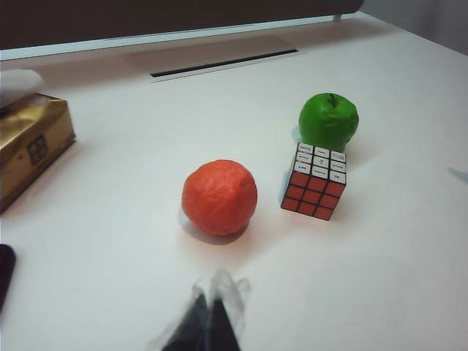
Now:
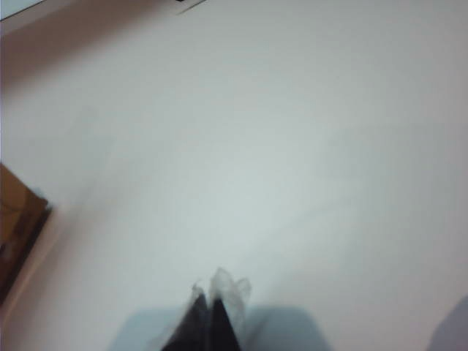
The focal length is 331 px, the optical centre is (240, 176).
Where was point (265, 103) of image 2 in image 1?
[174, 128]
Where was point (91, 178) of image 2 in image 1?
[94, 134]
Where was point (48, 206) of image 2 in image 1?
[75, 139]
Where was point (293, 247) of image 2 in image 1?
[164, 170]
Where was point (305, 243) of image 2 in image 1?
[168, 170]
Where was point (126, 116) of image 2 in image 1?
[114, 117]
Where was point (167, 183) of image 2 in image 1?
[125, 143]
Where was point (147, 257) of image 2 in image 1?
[111, 162]
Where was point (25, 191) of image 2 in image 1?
[72, 129]
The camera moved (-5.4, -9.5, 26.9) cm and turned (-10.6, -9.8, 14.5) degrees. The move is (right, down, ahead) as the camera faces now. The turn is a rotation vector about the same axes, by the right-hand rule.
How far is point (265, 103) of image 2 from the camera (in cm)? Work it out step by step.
Match in image 1: (174, 128)
Lens distortion: small
With the camera's turn undone = (174, 128) rotated by (10.6, 9.8, -14.5) degrees = (212, 77)
Parallax in x = 212 − 265 = -53 px
Pixels from centre = 212 − 240 = -28 px
Depth = (focal length × move right − pixels from centre × move ahead) ÷ parallax = (331 × (-5.4) − (-28) × 26.9) ÷ (-53) = (-1787.4 − (-753.2)) ÷ (-53) = -1034.2 ÷ (-53) = 19.5 cm
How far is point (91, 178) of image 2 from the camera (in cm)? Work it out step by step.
Match in image 1: (94, 134)
Lens distortion: small
With the camera's turn undone = (94, 134) rotated by (10.6, 9.8, -14.5) degrees = (141, 105)
Parallax in y = 105 − 178 = -73 px
Pixels from centre = 105 − 176 = -71 px
Depth = (focal length × move down − pixels from centre × move ahead) ÷ parallax = (331 × (-9.5) − (-71) × 26.9) ÷ (-73) = (-3144.5 − (-1909.9)) ÷ (-73) = -1234.6 ÷ (-73) = 16.9 cm
